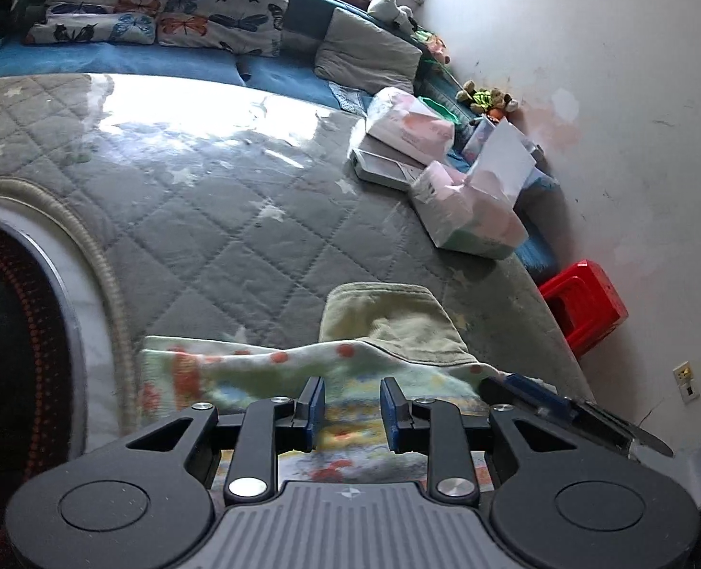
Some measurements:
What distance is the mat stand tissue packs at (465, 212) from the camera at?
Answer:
The camera is 32.6 centimetres from the mat stand tissue packs at (465, 212).
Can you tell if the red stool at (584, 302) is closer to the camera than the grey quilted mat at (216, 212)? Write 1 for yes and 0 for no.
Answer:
0
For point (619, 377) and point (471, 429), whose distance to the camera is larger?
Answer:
Point (619, 377) lies farther out.
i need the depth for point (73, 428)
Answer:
It's 11.7 centimetres away.
